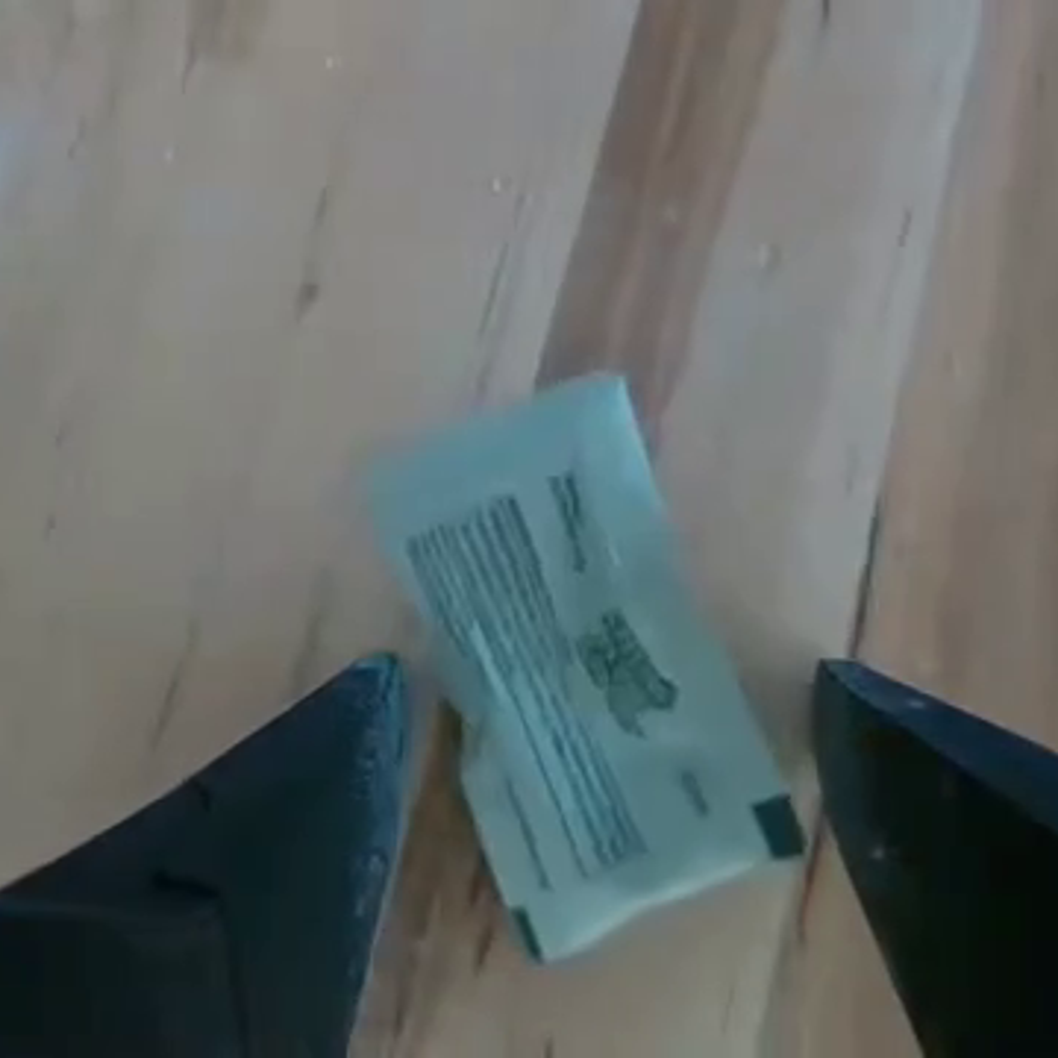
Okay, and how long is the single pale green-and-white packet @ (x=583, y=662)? 5.9 cm
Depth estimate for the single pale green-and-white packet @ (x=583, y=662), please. 10.7 cm
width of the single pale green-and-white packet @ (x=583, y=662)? 2.9 cm
